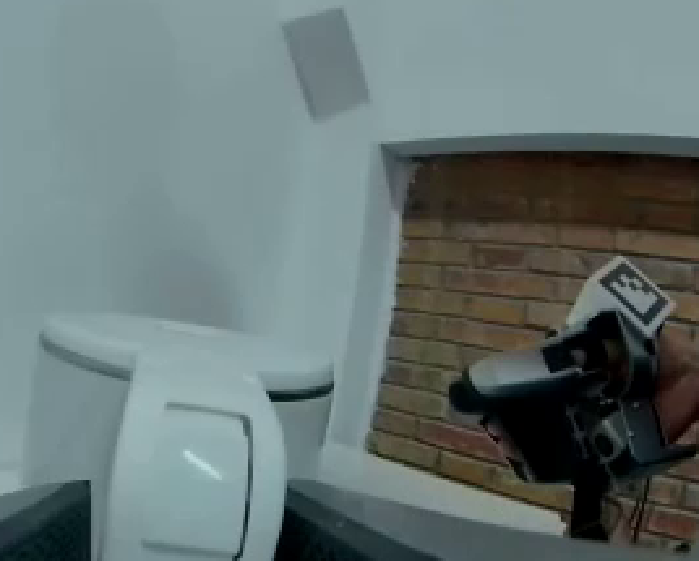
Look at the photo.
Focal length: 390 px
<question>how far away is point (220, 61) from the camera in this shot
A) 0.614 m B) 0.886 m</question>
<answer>A)</answer>
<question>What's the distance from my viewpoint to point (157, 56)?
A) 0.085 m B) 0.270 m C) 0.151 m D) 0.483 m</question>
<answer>D)</answer>
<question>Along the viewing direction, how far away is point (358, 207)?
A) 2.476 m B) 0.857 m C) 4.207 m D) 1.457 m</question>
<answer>B)</answer>
